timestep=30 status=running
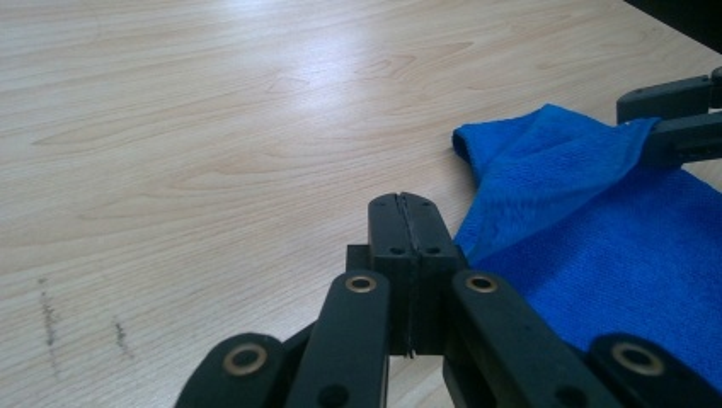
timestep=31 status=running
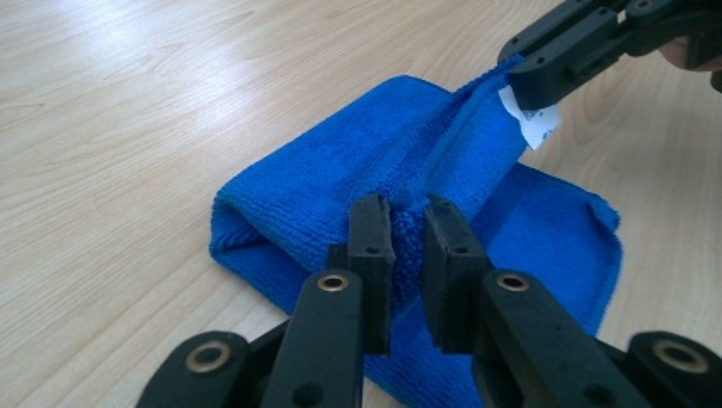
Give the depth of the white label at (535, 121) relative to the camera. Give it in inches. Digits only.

6.4

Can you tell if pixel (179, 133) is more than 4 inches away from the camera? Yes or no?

Yes

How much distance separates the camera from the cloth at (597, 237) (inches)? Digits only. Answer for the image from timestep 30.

8.2

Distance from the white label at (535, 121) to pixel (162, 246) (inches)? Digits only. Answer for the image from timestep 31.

7.0

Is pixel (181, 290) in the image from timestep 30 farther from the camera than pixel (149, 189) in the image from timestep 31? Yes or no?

No

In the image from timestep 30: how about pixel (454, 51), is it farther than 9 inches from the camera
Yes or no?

Yes

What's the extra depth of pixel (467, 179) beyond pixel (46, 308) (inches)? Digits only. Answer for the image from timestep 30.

3.4

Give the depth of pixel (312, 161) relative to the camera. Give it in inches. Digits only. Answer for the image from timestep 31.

6.5

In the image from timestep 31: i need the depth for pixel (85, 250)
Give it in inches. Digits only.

6.5

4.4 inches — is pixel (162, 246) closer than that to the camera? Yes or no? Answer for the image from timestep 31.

No

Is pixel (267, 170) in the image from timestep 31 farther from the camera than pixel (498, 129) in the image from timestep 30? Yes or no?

No

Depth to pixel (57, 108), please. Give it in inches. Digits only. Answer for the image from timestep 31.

8.7

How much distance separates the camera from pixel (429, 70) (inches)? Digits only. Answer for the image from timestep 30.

11.6

